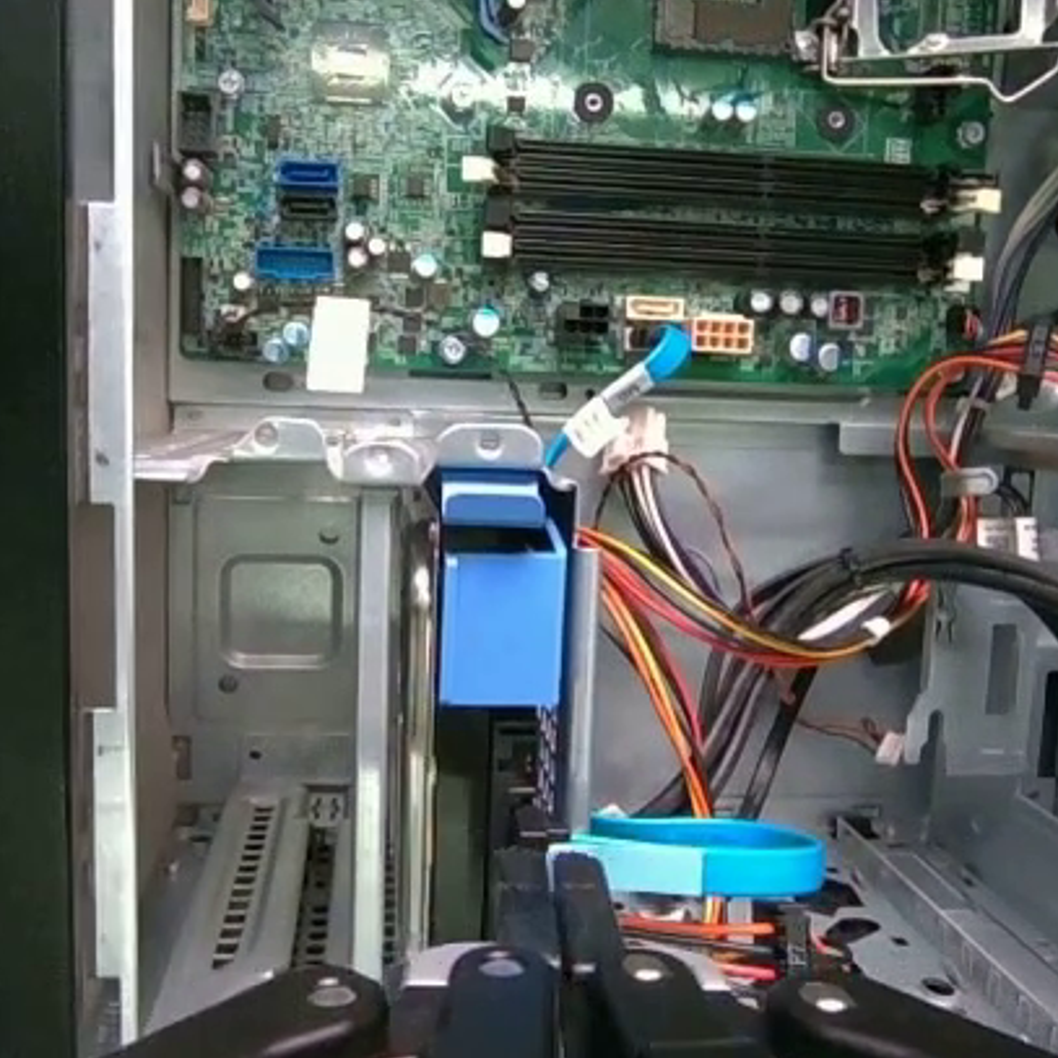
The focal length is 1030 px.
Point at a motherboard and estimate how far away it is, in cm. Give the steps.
Pixel: (503, 102)
Opposite edges: (178, 113), (986, 126)
Apparent span = sqrt((986 - 178)**2 + (126 - 113)**2) = 808 px
Real span ~ 24.4 cm
Depth = focal length * real span / apparent span = 1030 * 24.4 / 808 = 31.1 cm
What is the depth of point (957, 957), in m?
0.266
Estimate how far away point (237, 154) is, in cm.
29.6
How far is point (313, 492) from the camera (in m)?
0.322
